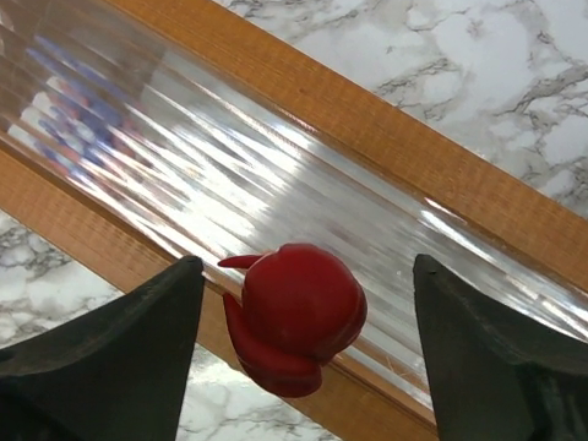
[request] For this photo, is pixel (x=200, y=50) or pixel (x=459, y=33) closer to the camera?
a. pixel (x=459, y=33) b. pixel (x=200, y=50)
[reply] b.
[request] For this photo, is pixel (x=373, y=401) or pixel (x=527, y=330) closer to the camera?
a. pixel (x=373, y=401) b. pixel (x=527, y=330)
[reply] b.
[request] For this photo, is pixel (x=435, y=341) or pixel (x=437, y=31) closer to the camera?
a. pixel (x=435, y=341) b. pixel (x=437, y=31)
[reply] a.
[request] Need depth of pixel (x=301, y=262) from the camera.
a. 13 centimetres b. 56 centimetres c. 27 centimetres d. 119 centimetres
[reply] a.
